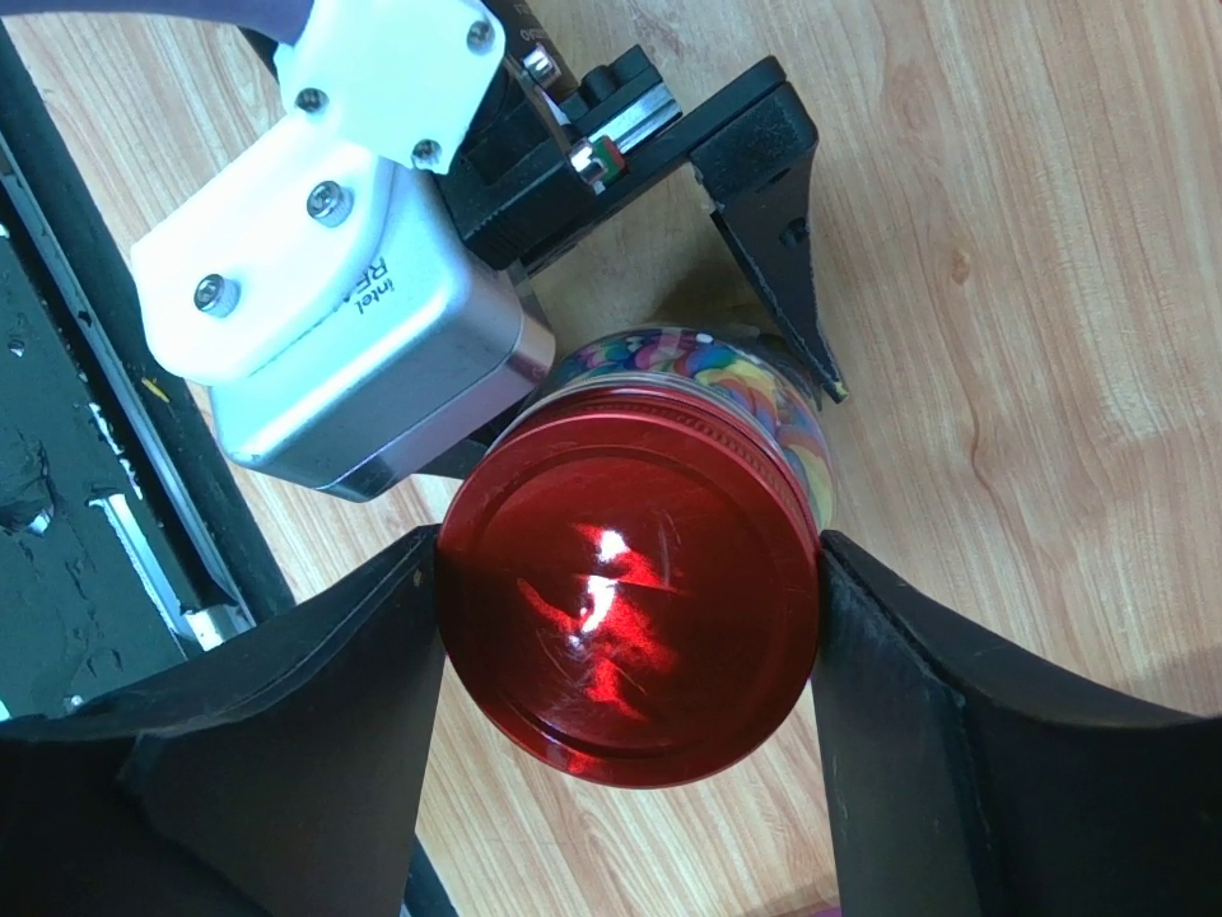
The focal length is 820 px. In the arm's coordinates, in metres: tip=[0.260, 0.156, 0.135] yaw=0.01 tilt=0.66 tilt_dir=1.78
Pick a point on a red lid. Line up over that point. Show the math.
Red lid: at (628, 539)
Where the gripper would land: (617, 550)
Gap right in the image ≈ 0.006 m
Gap up in the image ≈ 0.010 m
Image right, in the arm's axes = (cos(yaw), sin(yaw)) = (cos(0.01), sin(0.01)) = (1.000, 0.010)
Image up, in the arm's axes = (-sin(yaw), cos(yaw)) = (-0.010, 1.000)
Move = gap right * image right + gap up * image up = 0.006 * (1.000, 0.010) + 0.010 * (-0.010, 1.000) = (0.006, 0.010) m
Target = tip + move = (0.260, 0.156) + (0.006, 0.010) = (0.266, 0.166) m
Distance to move = sqrt(0.006^2 + 0.010^2) = 0.012 m
Lined up before moving (within 0.02 m)? 0.012 < 0.02, so yes
